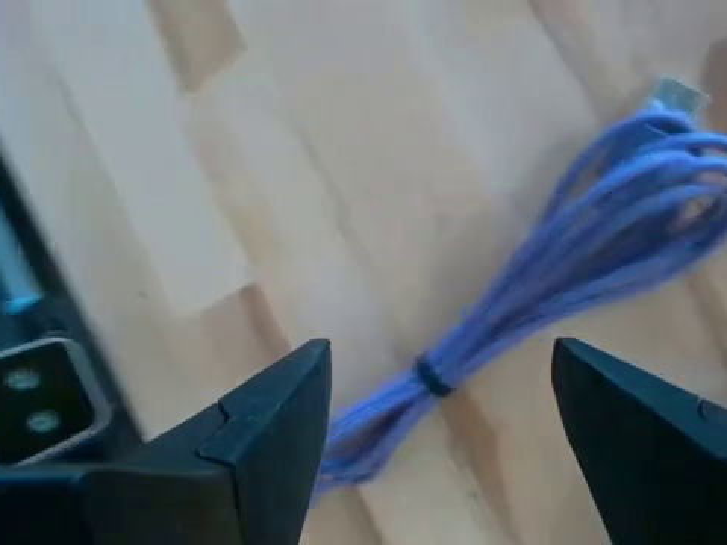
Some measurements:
Operator: depth from camera for the surface at x=399, y=462
A: 27 cm B: 17 cm
Robot: B
Operator: depth from camera for the surface at x=459, y=87
A: 20 cm B: 14 cm
Robot: B
Operator: depth from camera for the surface at x=608, y=454
A: 60 cm B: 31 cm C: 8 cm D: 16 cm
Robot: C
Operator: depth from camera for the surface at x=285, y=182
A: 17 cm B: 25 cm
Robot: A
Operator: depth from camera for the surface at x=359, y=353
A: 4 cm B: 2 cm C: 17 cm D: 8 cm
Robot: C
